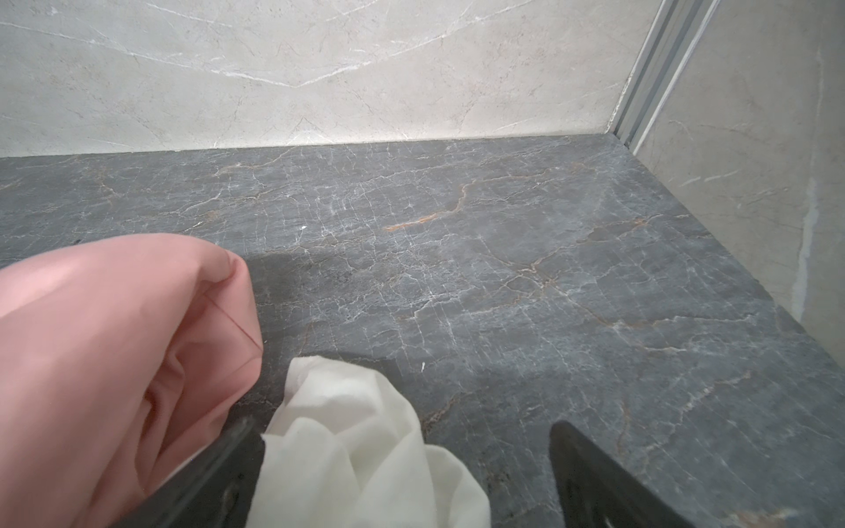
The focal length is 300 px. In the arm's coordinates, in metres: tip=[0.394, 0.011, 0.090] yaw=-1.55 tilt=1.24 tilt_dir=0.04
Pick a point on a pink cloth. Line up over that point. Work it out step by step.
Pink cloth: pixel (130, 334)
Going straight down, the gripper lands at: (406, 487)
Error right in the picture ~ -0.083 m
Error up in the picture ~ 0.020 m
Picture right, in the arm's axes = (cos(yaw), sin(yaw)) = (cos(-1.55), sin(-1.55)) = (0.021, -1.000)
Picture up, in the arm's axes = (-sin(yaw), cos(yaw)) = (1.000, 0.021)
Move = error right * picture right + error up * picture up = -0.083 * (0.021, -1.000) + 0.020 * (1.000, 0.021) = (0.018, 0.083) m
Target = tip + move = (0.394, 0.011) + (0.018, 0.083) = (0.412, 0.094) m
Length of the move = sqrt(0.018**2 + 0.083**2) = 0.085 m
Lined up already (within 0.02 m)? 0.085 >= 0.02, so no
